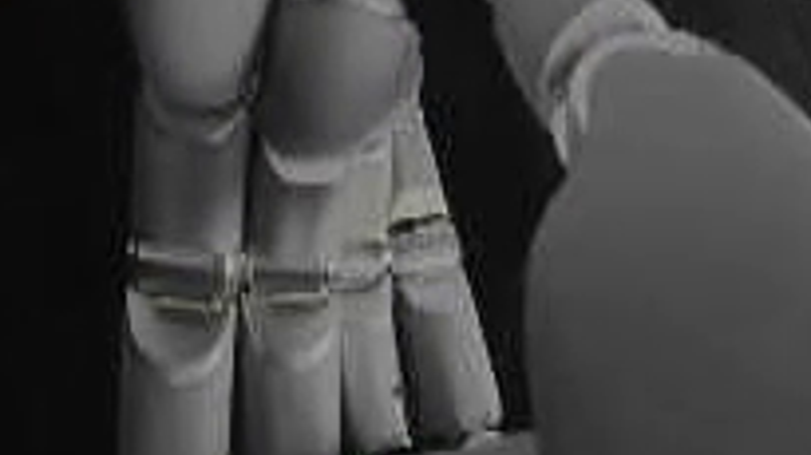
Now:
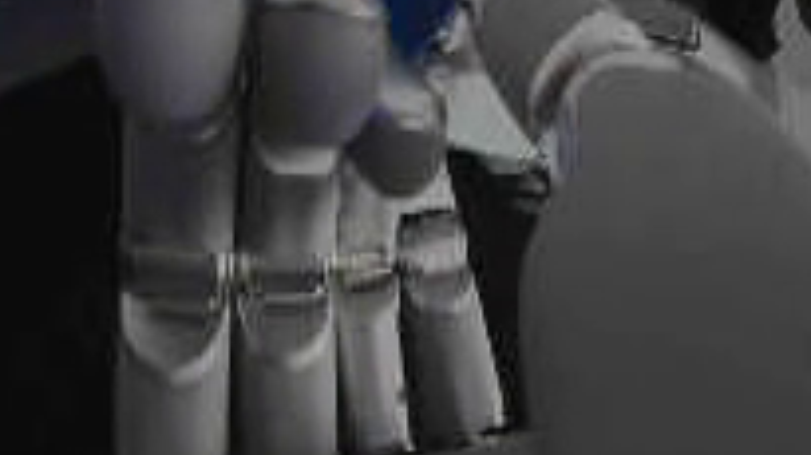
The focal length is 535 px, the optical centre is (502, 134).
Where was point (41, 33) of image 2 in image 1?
out of view
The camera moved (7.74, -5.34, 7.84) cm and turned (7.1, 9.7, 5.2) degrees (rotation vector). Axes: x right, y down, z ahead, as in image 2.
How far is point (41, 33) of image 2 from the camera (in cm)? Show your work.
In image 1: out of view, so can't triangulate
Depth ≈ 18.4 cm
